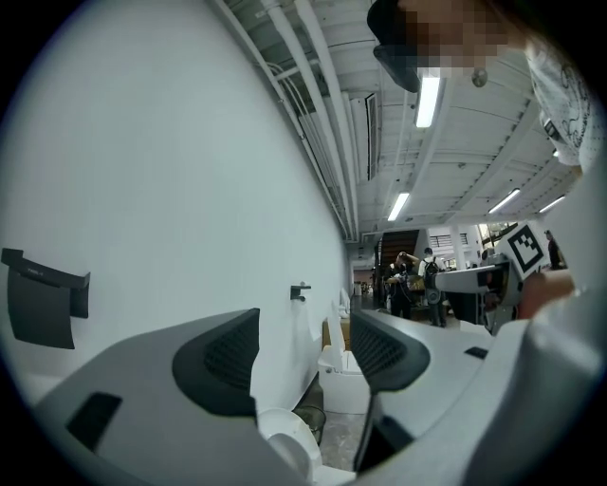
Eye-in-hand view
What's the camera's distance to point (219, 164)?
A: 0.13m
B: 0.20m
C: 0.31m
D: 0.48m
D
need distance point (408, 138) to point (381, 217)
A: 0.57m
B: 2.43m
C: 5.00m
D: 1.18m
B
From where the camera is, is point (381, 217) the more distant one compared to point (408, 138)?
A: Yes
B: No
A
